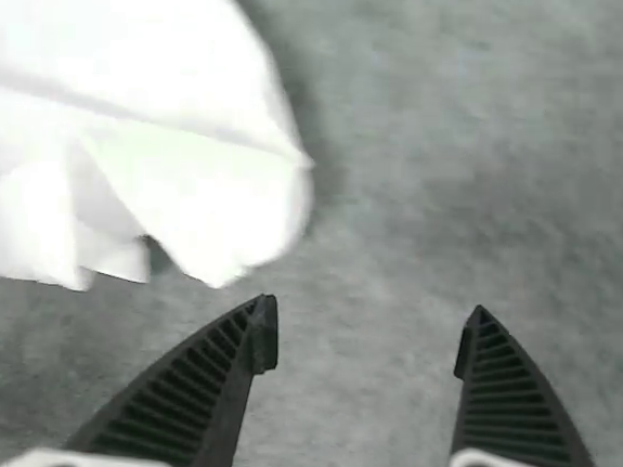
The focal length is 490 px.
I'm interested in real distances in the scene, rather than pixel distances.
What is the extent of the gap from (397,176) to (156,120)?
11.1 centimetres

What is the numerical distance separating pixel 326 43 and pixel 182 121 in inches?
2.84

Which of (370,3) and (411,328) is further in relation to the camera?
(411,328)

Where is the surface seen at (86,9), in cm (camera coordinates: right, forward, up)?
(-9.6, 20.9, 9.6)

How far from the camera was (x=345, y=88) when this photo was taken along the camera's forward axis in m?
0.217

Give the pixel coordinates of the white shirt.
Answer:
[117,101]

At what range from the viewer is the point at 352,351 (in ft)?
0.782

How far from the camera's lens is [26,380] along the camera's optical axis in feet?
0.778

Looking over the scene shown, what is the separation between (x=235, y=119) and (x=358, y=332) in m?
0.115

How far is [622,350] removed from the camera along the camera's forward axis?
0.242 meters

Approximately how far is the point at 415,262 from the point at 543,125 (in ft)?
0.277

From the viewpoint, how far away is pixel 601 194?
0.747 feet

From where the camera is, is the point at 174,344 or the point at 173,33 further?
the point at 174,344

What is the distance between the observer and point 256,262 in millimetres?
227

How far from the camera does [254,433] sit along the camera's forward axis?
0.245 metres

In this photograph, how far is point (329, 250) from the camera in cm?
22.9

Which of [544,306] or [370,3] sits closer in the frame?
[370,3]

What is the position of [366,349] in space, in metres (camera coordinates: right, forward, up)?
(0.027, 0.238, -0.057)
